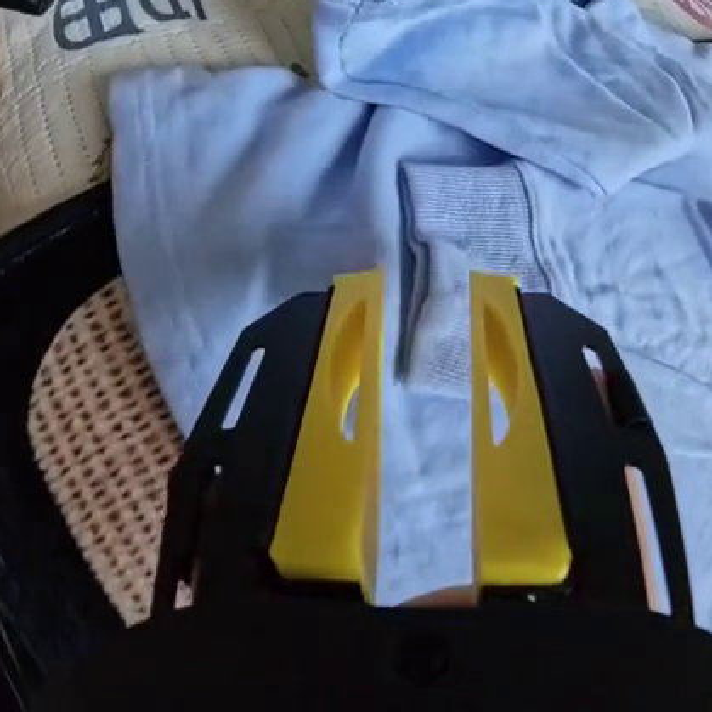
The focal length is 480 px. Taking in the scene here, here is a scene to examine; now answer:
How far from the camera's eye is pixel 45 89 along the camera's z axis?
317 millimetres

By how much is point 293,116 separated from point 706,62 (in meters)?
0.778

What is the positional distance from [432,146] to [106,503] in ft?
1.133

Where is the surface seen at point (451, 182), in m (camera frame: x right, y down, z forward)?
(0.071, -0.132, 0.345)

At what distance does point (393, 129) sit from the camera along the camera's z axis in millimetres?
337

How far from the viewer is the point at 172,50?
13.75 inches

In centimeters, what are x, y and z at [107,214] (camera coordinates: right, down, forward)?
(-17.3, -9.0, 30.1)

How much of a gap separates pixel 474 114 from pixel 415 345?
0.210 m

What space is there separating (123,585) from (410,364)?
23.8cm

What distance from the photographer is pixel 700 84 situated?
46.3 cm

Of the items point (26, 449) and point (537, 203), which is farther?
point (537, 203)

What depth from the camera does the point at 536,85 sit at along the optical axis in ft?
1.313

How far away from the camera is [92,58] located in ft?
1.077

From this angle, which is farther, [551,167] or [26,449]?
[551,167]

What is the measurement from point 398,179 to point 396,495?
0.225 meters

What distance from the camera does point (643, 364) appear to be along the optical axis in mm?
370

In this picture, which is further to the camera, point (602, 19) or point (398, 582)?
point (602, 19)

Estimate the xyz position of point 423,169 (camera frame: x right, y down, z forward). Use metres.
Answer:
(0.049, -0.140, 0.339)

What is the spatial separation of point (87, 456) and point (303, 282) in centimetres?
18.1

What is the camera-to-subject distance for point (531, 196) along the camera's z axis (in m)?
0.366

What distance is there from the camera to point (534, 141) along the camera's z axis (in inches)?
14.82
